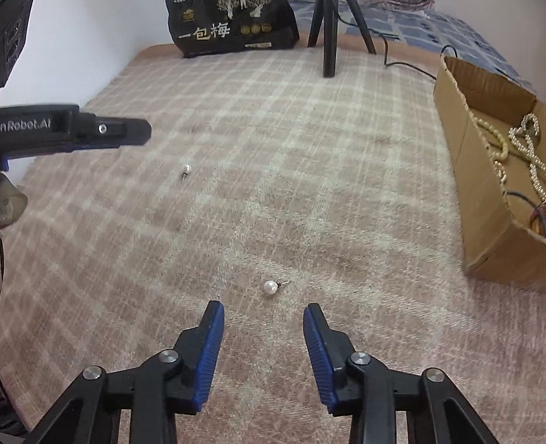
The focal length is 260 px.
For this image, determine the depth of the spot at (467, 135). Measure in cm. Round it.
15
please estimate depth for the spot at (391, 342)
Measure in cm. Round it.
13
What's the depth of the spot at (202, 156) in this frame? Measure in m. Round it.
0.24
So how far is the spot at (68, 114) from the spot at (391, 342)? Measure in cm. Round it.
20
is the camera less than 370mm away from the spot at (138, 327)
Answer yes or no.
Yes
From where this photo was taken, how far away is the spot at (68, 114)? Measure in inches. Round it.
3
